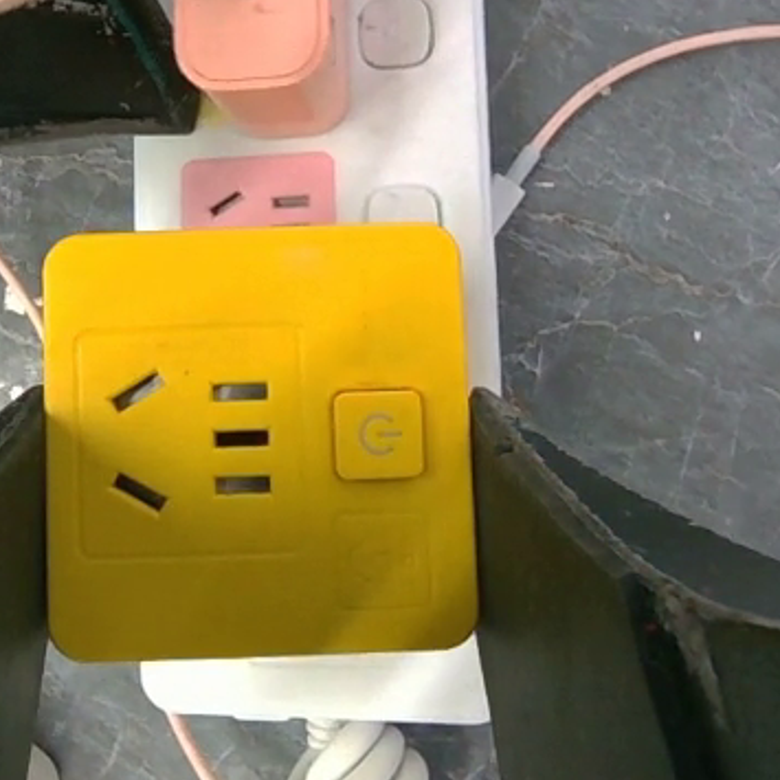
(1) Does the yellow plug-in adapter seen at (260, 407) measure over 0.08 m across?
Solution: No.
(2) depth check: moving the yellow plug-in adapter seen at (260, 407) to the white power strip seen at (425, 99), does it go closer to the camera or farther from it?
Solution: Farther.
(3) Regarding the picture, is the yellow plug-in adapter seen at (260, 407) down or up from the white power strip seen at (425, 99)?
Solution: Down.
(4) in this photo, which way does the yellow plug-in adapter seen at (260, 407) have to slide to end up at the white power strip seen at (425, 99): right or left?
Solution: Right.
